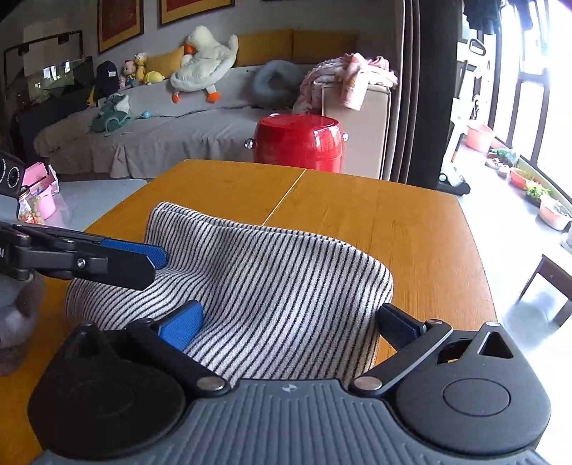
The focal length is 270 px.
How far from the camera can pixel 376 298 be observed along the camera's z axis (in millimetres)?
131

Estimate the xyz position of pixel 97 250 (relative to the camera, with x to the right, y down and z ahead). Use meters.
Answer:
(-0.099, 0.004, 0.111)

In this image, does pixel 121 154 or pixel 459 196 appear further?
pixel 459 196

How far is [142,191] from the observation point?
0.415m

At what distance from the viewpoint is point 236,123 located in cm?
111.0

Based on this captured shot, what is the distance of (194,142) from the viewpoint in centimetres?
105.7

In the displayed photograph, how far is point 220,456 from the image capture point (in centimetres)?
3.7

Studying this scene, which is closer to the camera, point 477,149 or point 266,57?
point 266,57

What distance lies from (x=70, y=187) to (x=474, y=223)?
2036mm

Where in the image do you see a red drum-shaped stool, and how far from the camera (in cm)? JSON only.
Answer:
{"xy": [299, 143], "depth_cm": 63.2}

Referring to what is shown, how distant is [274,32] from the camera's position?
1303mm

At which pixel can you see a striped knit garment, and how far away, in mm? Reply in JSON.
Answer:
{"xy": [257, 286], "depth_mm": 138}

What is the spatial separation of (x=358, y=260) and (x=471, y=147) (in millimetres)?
3558

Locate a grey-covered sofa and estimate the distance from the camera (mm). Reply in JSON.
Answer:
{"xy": [161, 132], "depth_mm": 1153}

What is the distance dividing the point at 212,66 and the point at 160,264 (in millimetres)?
1707

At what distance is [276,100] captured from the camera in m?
1.325

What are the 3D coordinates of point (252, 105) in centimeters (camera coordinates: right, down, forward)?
(-22.1, -81.1, 142.5)

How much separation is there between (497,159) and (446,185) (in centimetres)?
140.2

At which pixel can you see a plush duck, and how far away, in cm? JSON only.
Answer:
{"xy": [204, 61], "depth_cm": 140.6}

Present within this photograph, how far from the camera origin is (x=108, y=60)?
1.675 m

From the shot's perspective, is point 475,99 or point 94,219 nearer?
point 94,219
